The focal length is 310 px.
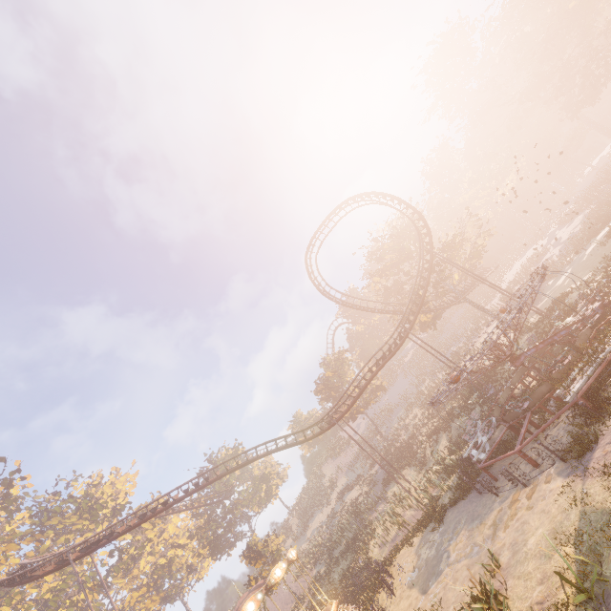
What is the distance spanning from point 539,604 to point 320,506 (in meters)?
53.2

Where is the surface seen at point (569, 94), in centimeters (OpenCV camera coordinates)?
(4423, -3527, 5119)

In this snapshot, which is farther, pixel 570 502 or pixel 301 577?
pixel 301 577

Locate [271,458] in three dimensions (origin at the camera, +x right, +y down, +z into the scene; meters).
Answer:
(-7.36, 33.26, 66.31)

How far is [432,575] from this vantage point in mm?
13414

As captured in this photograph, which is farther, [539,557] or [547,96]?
[547,96]

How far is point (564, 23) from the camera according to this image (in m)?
46.9

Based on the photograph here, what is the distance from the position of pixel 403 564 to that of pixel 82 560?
50413 millimetres

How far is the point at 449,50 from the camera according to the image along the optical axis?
196 feet

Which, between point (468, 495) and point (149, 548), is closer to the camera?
point (468, 495)

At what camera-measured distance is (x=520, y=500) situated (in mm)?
11461

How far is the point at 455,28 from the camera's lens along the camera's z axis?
192 ft

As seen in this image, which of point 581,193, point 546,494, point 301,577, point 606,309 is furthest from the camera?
point 581,193

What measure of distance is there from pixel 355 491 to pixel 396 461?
11.2m

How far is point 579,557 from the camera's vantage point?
21.2 feet

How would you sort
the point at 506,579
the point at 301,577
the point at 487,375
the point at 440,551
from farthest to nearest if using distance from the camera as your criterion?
1. the point at 301,577
2. the point at 487,375
3. the point at 440,551
4. the point at 506,579

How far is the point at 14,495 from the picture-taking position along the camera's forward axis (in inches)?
1882

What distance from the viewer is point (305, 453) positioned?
6756 cm

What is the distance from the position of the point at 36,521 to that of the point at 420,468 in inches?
1846

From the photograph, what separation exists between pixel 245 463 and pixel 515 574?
22.0 metres

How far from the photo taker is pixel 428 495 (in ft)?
72.6

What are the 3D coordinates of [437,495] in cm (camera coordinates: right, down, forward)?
(922, 1322, 2131)

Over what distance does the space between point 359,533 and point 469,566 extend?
2286 cm
